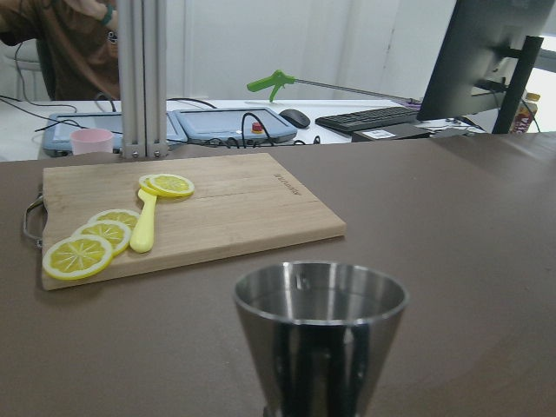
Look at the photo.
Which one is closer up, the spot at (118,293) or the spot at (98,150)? spot at (118,293)
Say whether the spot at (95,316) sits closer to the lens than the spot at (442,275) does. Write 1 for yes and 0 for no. 1
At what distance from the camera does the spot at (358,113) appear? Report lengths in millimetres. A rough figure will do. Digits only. 1357
